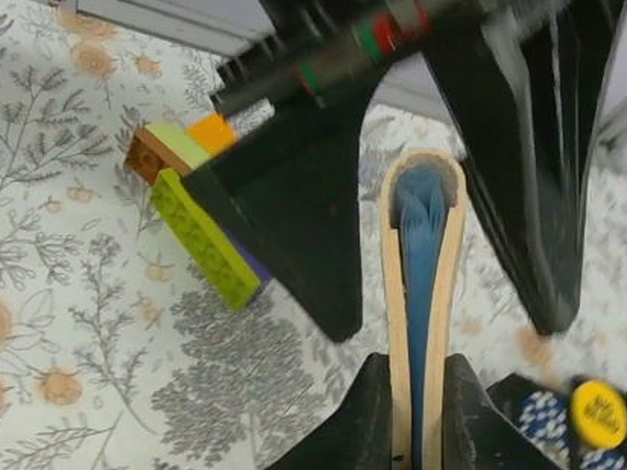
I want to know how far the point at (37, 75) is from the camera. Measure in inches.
18.9

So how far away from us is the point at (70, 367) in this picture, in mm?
377

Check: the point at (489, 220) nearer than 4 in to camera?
nope

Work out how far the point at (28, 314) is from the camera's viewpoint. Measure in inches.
15.2

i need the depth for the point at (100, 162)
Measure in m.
0.461

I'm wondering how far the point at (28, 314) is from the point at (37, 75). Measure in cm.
17.9

